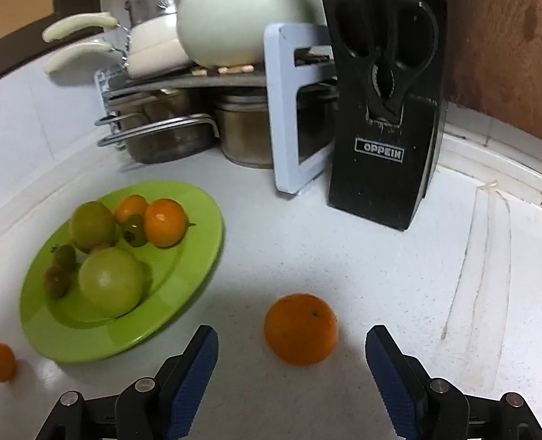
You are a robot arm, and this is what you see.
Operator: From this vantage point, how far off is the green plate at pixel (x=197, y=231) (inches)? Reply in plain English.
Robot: Measured from the camera, the green plate at pixel (x=197, y=231) is 9.1 in away.
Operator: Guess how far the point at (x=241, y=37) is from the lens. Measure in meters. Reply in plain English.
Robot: From the viewpoint of this photo, the point at (x=241, y=37) is 0.212 m away.
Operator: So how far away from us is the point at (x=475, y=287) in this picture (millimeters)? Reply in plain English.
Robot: From the lens, the point at (x=475, y=287) is about 173 mm away.
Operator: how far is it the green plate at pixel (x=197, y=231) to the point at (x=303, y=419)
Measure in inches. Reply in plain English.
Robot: Taking depth into account, the green plate at pixel (x=197, y=231) and the point at (x=303, y=419) are 6.6 in apart.
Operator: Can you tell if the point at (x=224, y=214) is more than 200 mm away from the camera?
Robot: yep
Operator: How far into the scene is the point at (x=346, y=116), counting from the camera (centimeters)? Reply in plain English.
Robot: Along the camera's viewing axis, the point at (x=346, y=116) is 21.7 cm out.
